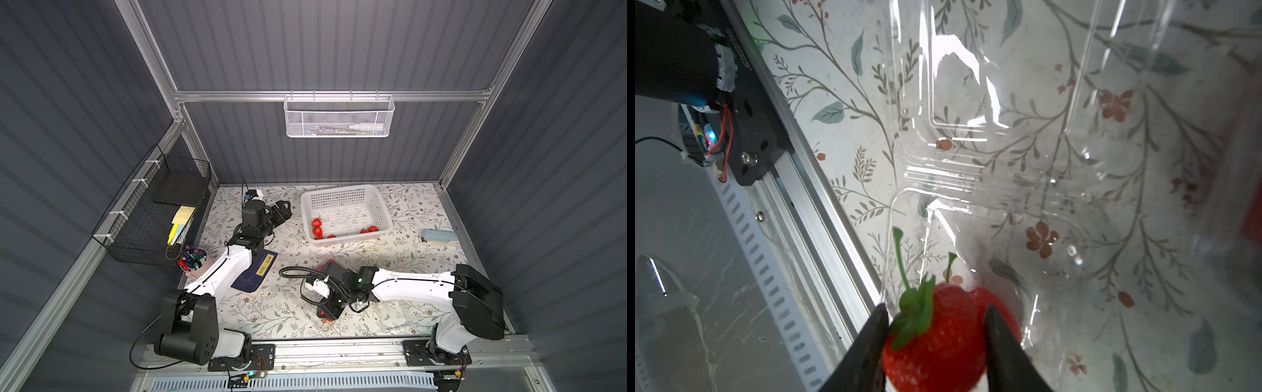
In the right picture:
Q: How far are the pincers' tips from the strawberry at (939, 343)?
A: 0.8 in
